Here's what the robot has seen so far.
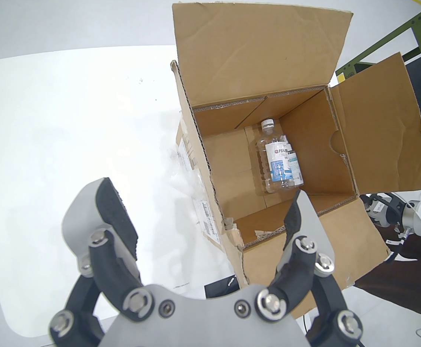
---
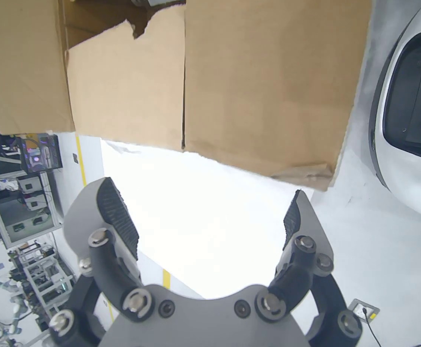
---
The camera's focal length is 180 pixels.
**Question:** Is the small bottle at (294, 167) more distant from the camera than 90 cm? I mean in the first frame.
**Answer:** no

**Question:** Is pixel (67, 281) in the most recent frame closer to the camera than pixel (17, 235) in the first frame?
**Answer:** no

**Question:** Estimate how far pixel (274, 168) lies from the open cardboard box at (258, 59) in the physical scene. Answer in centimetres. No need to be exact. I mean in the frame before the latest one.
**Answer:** 23 cm

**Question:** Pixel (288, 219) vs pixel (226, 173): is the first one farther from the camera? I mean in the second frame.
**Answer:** no

